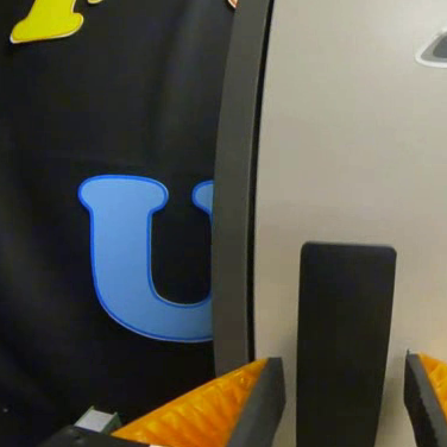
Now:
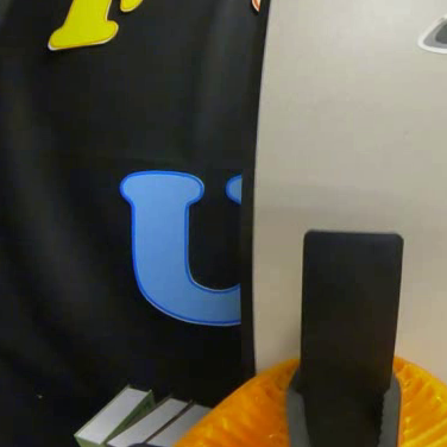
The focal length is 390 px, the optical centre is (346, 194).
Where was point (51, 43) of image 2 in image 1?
[14, 35]
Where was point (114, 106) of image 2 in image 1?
[76, 104]
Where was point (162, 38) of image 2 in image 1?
[129, 32]
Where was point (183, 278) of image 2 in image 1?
[146, 291]
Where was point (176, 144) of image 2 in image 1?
[139, 146]
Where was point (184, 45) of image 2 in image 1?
[152, 41]
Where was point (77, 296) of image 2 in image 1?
[37, 308]
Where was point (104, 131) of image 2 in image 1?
[64, 131]
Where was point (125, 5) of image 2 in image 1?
out of view
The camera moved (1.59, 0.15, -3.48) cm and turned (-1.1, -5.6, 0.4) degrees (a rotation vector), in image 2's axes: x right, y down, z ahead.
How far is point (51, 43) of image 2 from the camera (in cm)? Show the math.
In image 1: (14, 35)
Lens distortion: too large to triangulate
Depth by eye ≈ 56.8 cm
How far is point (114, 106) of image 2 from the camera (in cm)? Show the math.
In image 1: (76, 104)
Lens distortion: too large to triangulate
Depth by eye ≈ 58.8 cm
